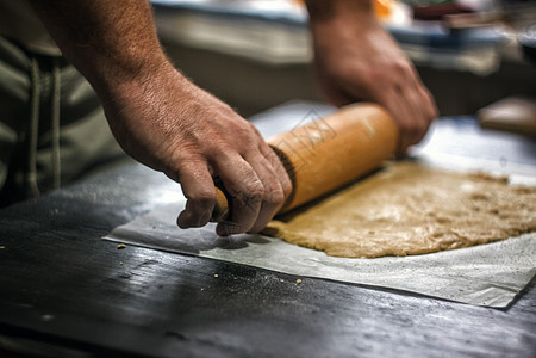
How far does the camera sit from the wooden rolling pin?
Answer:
It's roughly 1.098 m from the lens.
